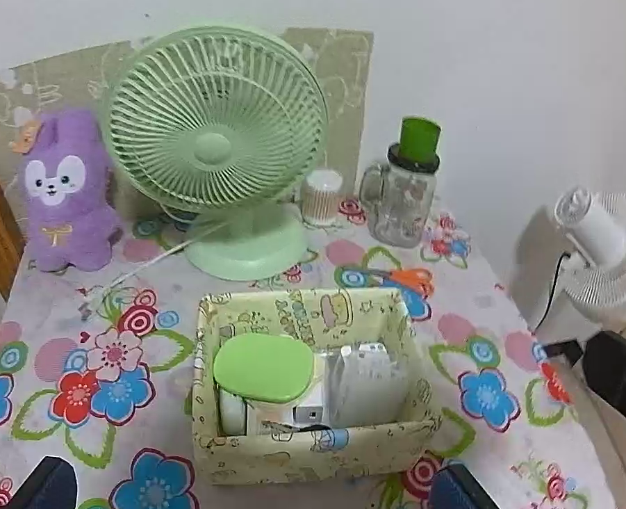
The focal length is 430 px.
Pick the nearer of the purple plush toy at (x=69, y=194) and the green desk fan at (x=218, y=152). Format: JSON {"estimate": "green desk fan"}
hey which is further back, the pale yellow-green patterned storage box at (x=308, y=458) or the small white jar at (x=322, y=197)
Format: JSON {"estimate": "small white jar"}
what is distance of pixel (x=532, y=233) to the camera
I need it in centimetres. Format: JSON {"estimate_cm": 93.3}
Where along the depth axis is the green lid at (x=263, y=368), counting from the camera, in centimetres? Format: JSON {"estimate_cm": 38.0}
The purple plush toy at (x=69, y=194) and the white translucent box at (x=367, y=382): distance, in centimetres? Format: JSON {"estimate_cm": 42.9}
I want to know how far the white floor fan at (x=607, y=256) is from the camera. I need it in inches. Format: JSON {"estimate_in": 28.3}
